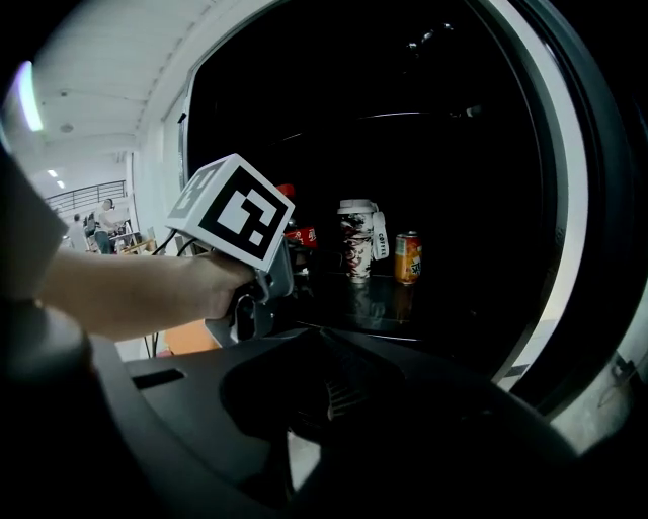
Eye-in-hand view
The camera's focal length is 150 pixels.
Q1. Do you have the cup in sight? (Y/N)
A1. Y

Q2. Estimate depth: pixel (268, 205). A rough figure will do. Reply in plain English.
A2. The distance from the camera to pixel (268, 205) is 0.11 m.

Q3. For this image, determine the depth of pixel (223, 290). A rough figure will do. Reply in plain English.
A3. Judging by eye, pixel (223, 290) is 0.11 m from the camera.

